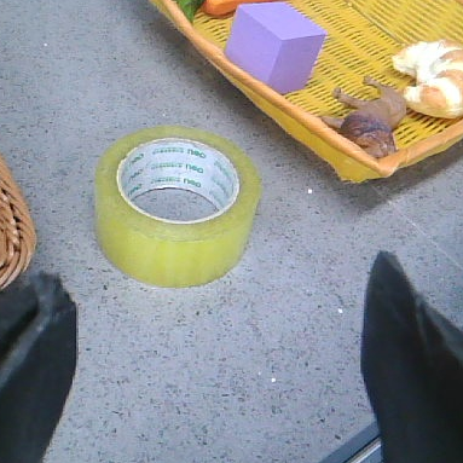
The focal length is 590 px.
How wide must the gripper open to fit around the tape in centimetres? No need to be exact. -> 10 cm
how far is it the tape near (167,252) to the purple block near (275,42)
[centimetres] No need to be exact. -> 22 cm
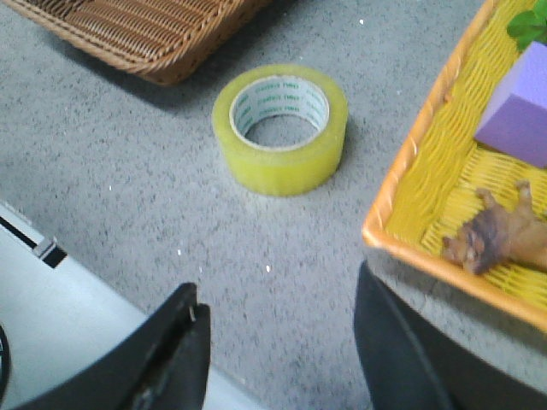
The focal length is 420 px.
how far is it the purple block near (514,123) to the tape near (267,91)
[centimetres] No need to be exact. -> 20 cm
